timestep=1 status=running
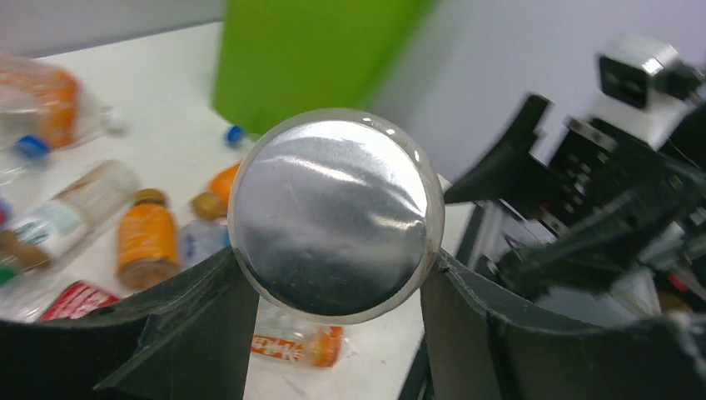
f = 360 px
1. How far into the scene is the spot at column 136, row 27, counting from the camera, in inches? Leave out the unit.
25.0
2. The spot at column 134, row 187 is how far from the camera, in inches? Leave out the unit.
17.0
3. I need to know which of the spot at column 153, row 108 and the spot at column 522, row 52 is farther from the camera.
spot at column 522, row 52
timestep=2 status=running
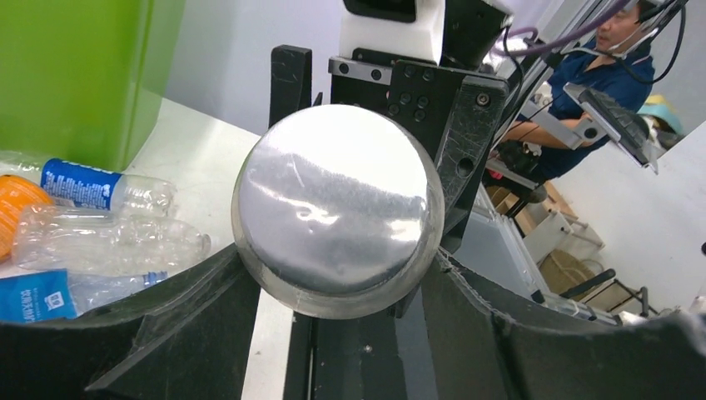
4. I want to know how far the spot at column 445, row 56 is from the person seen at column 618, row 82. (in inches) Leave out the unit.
57.0
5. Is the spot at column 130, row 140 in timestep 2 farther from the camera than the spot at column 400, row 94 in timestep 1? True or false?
false
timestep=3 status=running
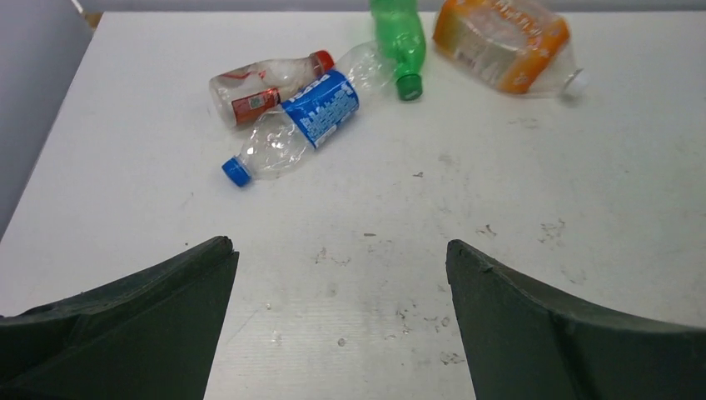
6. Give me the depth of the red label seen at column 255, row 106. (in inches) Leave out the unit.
15.9
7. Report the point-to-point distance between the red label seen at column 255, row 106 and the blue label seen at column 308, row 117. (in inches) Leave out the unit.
2.5
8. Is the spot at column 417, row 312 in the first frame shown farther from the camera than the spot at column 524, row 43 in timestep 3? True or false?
true
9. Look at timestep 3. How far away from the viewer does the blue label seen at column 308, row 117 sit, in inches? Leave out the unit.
15.5
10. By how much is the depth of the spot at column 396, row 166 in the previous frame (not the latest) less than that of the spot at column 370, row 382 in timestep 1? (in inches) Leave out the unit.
14.1
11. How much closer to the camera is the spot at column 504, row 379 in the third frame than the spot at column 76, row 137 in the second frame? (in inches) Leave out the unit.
13.8
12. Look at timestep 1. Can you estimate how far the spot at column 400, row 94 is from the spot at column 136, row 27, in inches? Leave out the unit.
21.3
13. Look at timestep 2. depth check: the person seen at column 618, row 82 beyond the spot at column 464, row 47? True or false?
true
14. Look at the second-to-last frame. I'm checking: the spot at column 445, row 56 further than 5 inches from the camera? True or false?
true
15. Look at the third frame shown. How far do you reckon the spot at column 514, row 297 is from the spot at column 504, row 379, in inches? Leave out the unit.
0.9
